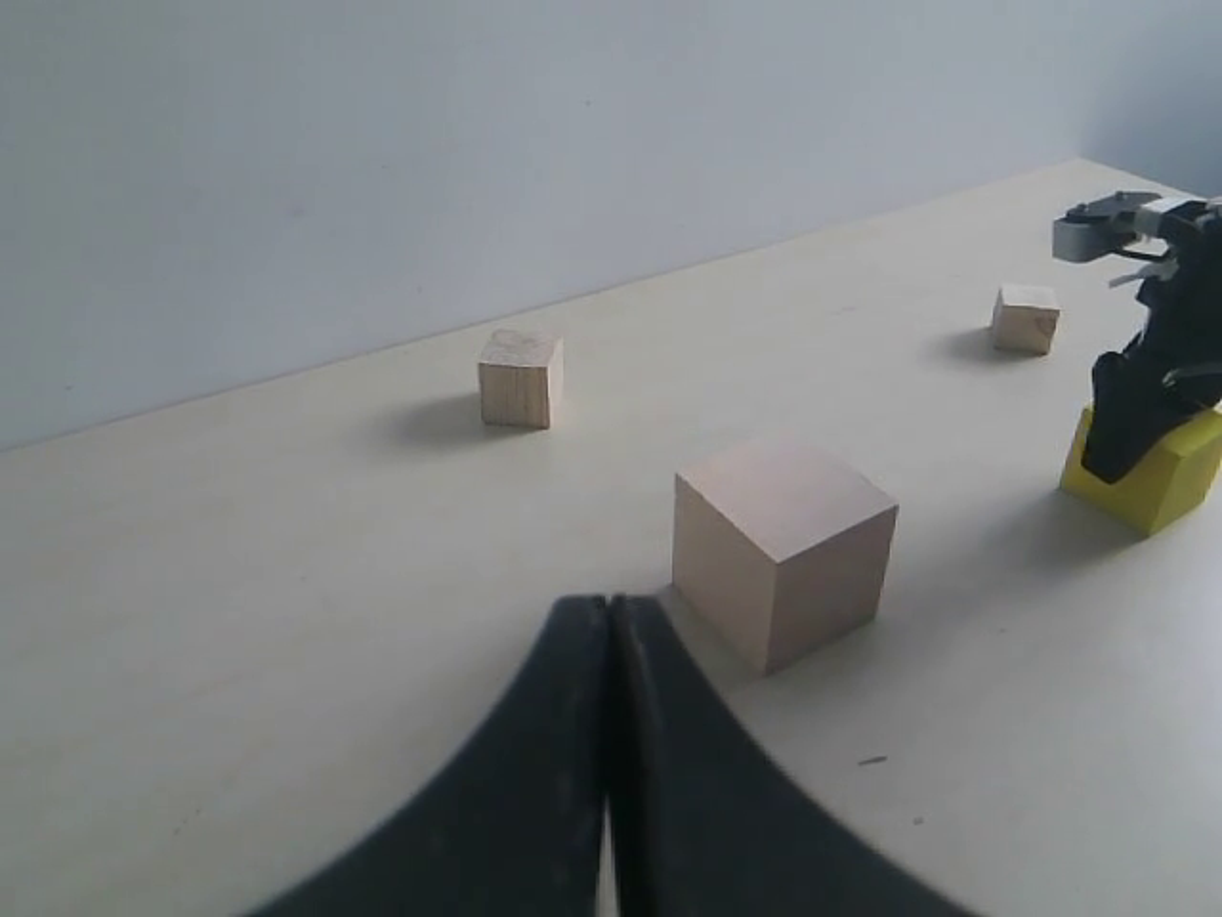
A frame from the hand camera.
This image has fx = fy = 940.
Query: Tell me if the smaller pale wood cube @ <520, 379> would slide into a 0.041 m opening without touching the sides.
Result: no
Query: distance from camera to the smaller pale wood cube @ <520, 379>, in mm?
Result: ~638 mm
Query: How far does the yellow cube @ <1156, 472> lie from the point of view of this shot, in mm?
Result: ~537 mm
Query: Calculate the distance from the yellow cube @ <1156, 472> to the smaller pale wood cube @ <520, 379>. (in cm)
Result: ~38.7 cm
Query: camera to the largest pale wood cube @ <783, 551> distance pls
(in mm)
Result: ~434 mm
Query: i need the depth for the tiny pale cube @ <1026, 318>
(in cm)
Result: ~72.4 cm
